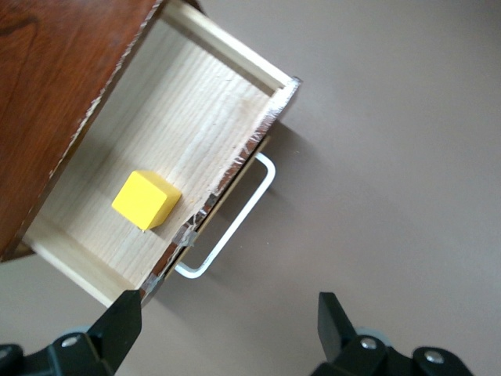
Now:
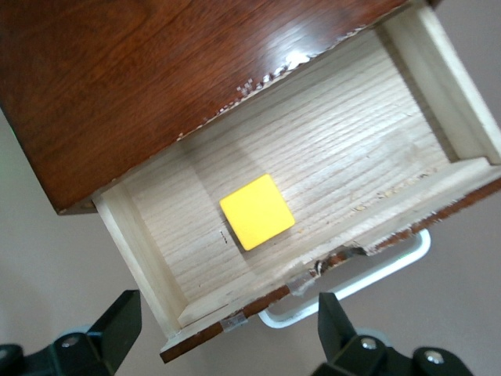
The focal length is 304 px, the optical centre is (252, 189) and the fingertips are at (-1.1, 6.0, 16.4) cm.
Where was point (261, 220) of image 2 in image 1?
[144, 205]
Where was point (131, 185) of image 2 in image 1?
[61, 222]
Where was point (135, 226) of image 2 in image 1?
[72, 251]
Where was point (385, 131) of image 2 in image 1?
[218, 99]
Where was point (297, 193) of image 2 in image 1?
[177, 174]
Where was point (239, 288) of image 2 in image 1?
[157, 260]
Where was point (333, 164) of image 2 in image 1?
[192, 141]
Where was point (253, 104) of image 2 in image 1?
[117, 125]
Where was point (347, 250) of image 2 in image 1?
[209, 198]
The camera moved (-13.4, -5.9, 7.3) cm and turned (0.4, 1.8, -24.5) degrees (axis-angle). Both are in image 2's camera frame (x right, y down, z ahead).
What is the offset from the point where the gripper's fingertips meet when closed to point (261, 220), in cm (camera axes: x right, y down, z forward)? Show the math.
In image 1: (144, 205)
Lens distortion: small
Corrected for the turn = (144, 205) rotated by (-0.4, -1.8, 24.5) degrees = (136, 158)
Shift in x = 136 - 261 = -125 px
Pixels from centre = 136 - 252 = -116 px
Depth = (focal length · move right - pixels from centre · move ahead) / shift = (304 · (-13.4) - (-116) · 7.3) / (-125) = (-4073.6 - (-846.8)) / (-125) = -3226.8 / (-125) = 25.8 cm
Right of the camera = (x - centre x) · depth / focal length = (261 - 252) · 25.8 / 304 = 0.8 cm
Down from the camera = (y - centre y) · depth / focal length = (220 - 189) · 25.8 / 304 = 2.6 cm
Offset = (right, down, depth) - fingertips = (0.8, 2.6, 25.8) - (-1.1, 6.0, 16.4) = (1.9, -3.4, 9.4) cm
Between the fingers? no
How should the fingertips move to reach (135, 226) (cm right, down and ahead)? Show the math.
In image 1: (72, 251)
Lens distortion: small
Corrected for the turn = (72, 251) rotated by (-0.4, -1.8, 24.5) degrees = (49, 170)
Shift in x = 49 - 135 = -86 px
Pixels from centre = 49 - 252 = -203 px
Depth = (focal length · move right - pixels from centre · move ahead) / shift = (304 · (-13.4) - (-203) · 7.3) / (-86) = (-4073.6 - (-1481.9)) / (-86) = -2591.7 / (-86) = 30.1 cm
Right of the camera = (x - centre x) · depth / focal length = (135 - 252) · 30.1 / 304 = -11.6 cm
Down from the camera = (y - centre y) · depth / focal length = (226 - 189) · 30.1 / 304 = 3.7 cm
Offset = (right, down, depth) - fingertips = (-11.6, 3.7, 30.1) - (-1.1, 6.0, 16.4) = (-10.5, -2.3, 13.7) cm
Between the fingers? no
